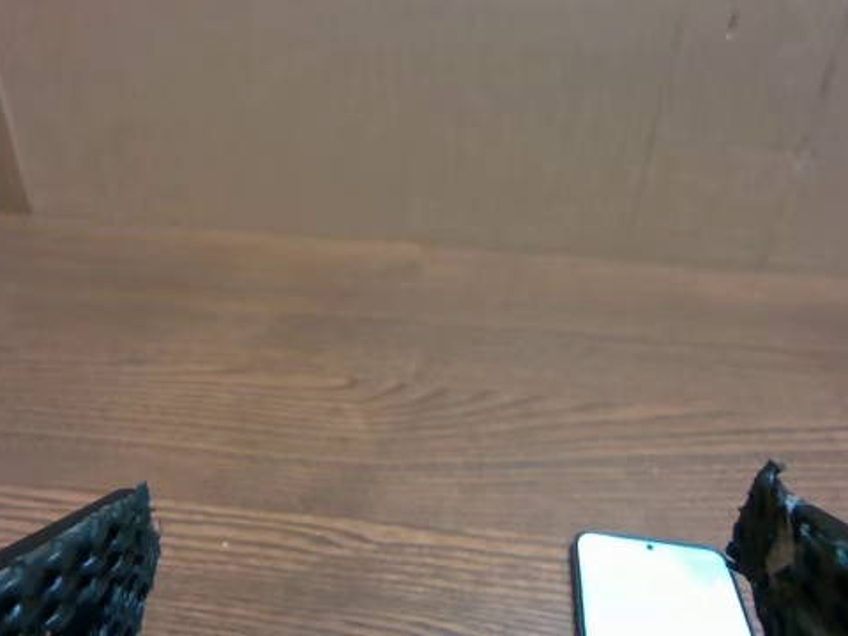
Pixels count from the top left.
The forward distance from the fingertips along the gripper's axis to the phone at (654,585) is 12 cm.
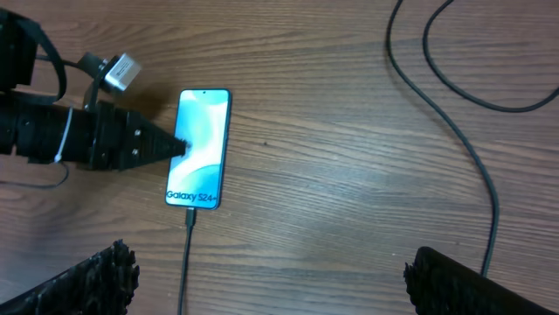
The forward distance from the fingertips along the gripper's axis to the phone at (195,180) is 25 cm.
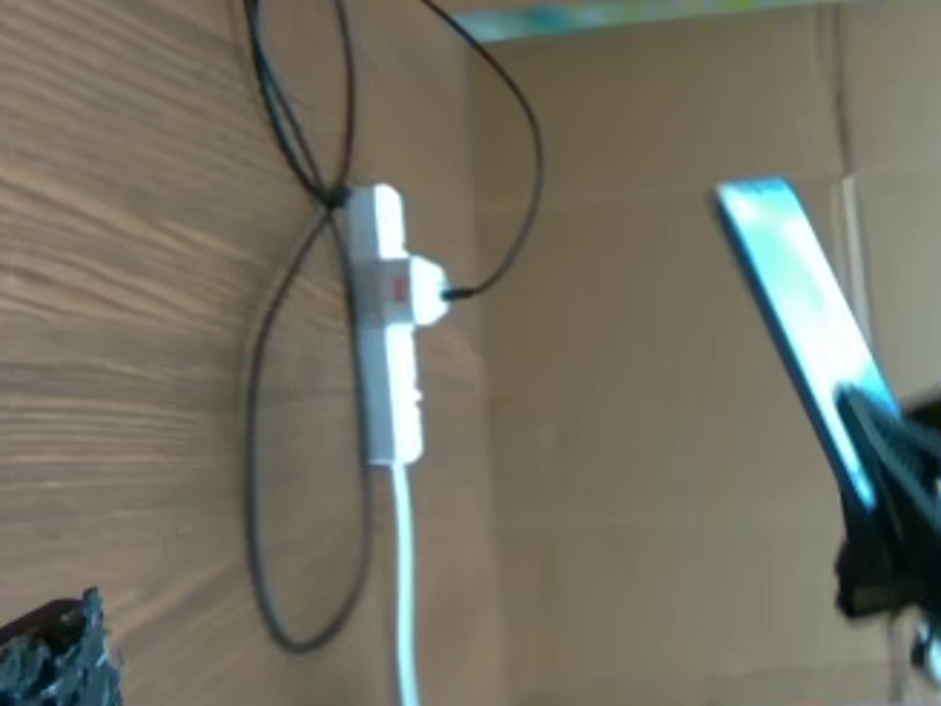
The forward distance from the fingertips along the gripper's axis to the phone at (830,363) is 31 cm.
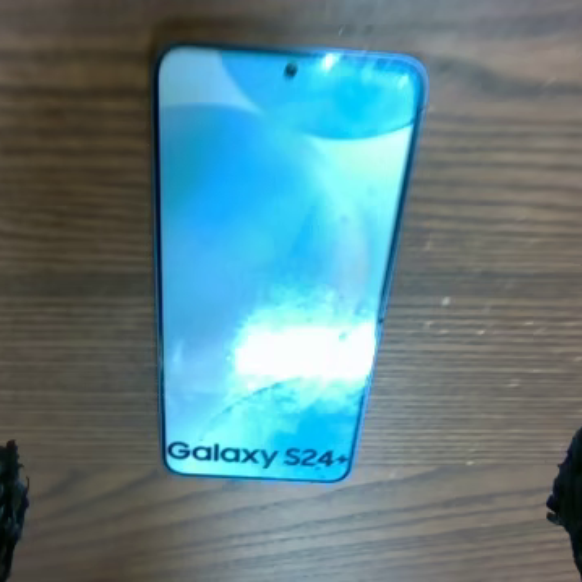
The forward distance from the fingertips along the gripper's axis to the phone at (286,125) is 8 cm.
